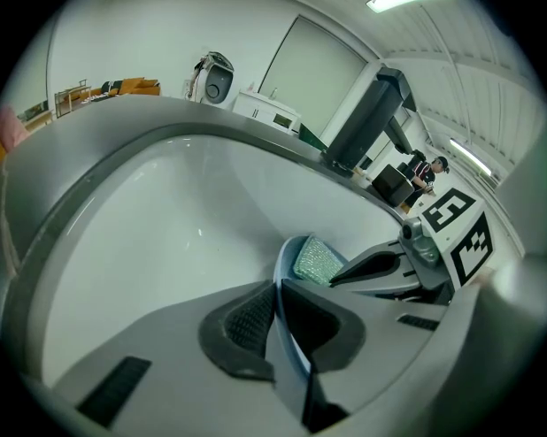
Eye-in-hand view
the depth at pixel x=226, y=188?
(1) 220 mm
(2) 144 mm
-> (2) 144 mm
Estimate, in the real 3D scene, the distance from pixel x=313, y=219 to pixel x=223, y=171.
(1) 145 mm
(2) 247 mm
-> (1) 145 mm
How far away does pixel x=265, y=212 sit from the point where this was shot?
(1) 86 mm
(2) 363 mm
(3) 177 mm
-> (3) 177 mm
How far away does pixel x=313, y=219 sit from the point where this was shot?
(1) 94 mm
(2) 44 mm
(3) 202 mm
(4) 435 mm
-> (3) 202 mm
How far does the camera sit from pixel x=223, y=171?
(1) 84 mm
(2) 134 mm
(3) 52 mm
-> (2) 134 mm
